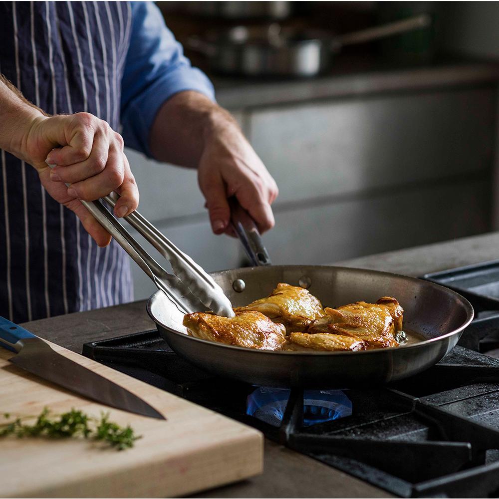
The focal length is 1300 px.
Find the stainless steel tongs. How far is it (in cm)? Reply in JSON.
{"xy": [182, 265], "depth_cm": 120.5}
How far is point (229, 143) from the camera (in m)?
1.549
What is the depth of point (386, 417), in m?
1.084
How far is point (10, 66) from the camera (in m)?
1.589
